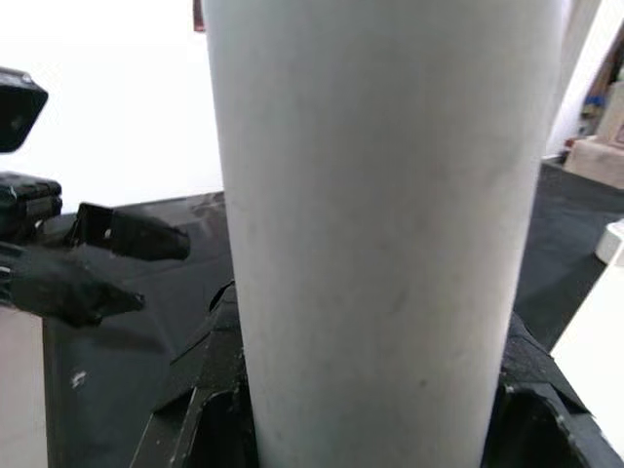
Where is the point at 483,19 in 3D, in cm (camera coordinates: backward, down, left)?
(-3.7, -2.0, -1.6)

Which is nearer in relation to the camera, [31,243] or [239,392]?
[239,392]

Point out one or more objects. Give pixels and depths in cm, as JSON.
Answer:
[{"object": "leg", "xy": [379, 234], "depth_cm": 4.4}]

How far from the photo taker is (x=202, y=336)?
7.3cm

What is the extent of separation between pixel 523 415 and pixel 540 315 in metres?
0.38

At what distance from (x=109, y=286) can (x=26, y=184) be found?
0.07 metres

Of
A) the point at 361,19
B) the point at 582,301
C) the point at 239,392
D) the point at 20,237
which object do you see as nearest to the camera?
the point at 361,19

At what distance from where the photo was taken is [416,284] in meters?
0.05

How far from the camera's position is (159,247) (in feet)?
0.80

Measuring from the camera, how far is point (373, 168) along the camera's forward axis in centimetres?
4.1

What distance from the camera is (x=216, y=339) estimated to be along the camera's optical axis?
7.0 centimetres

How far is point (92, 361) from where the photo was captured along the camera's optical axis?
283 mm

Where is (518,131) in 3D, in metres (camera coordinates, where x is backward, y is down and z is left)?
(-0.042, -0.010, -0.022)

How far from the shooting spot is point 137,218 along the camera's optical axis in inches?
9.39

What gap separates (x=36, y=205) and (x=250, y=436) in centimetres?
20.6

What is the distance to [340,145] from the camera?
0.04 m

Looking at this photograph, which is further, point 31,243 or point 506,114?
point 31,243
